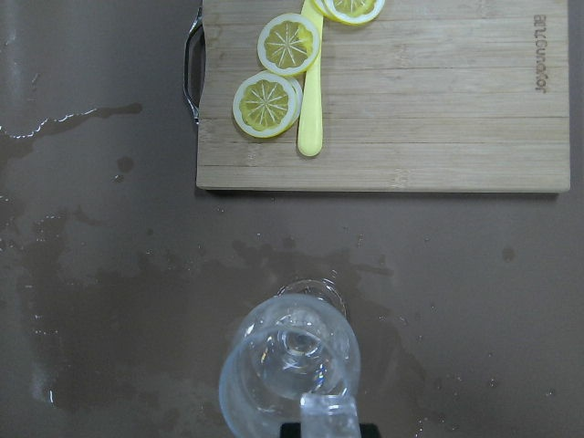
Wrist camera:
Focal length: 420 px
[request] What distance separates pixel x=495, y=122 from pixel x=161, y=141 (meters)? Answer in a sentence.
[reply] The actual distance between pixel x=495, y=122 and pixel x=161, y=141 is close to 0.311 meters.
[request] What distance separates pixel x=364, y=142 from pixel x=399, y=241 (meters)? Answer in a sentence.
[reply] The actual distance between pixel x=364, y=142 and pixel x=399, y=241 is close to 0.096 meters.
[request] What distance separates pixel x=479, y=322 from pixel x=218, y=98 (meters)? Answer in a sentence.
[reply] The actual distance between pixel x=479, y=322 and pixel x=218, y=98 is close to 0.314 meters.
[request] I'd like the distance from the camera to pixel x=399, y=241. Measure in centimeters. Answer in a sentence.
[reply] The estimated depth of pixel x=399, y=241 from the camera is 38.8 centimeters.
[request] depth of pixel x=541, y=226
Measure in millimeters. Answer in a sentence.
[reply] Measured from the camera, pixel x=541, y=226 is 375 millimeters away.
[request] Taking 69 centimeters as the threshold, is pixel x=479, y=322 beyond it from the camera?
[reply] No
